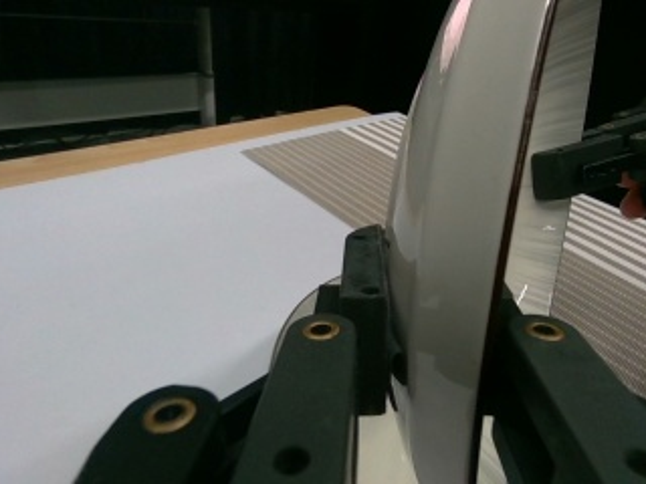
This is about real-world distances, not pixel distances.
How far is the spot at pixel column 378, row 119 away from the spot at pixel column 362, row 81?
863 millimeters

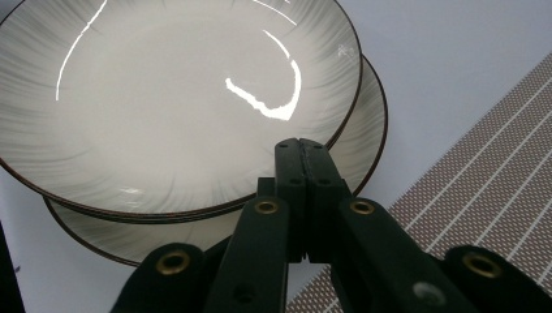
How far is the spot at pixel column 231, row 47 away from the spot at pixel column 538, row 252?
203 millimeters

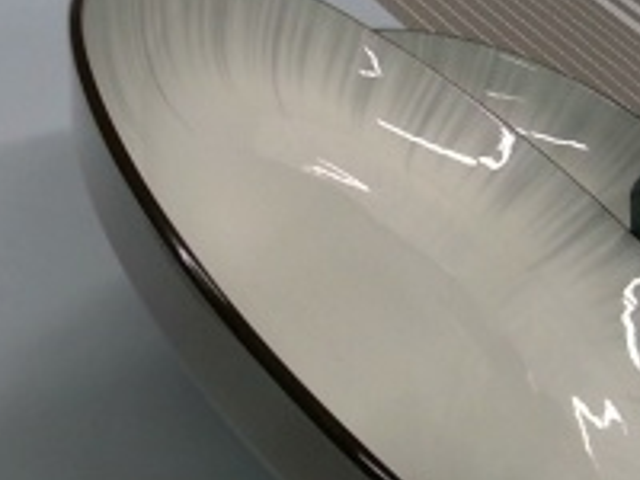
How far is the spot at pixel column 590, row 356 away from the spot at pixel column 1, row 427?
156 millimeters

